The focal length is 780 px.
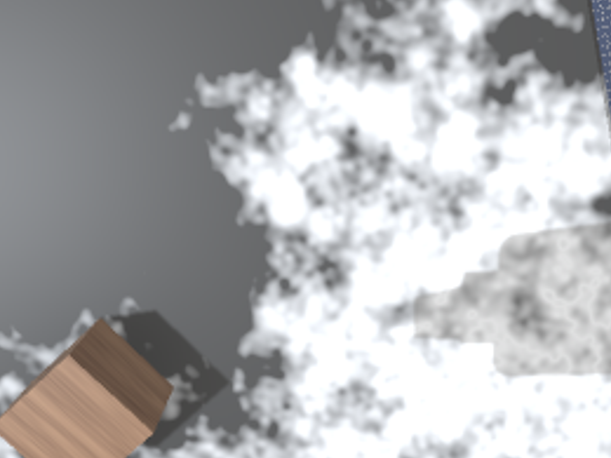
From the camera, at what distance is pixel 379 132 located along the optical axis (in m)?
0.25

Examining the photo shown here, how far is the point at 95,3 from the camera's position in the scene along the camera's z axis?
0.24 m

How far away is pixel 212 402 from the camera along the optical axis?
270 mm

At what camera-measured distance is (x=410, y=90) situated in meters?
0.25

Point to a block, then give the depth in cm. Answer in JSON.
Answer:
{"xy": [85, 409], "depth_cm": 23.4}

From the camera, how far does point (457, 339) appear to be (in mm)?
263

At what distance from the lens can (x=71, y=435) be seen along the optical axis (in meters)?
0.24

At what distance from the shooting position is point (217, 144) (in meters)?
0.25

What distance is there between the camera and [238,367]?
0.27m
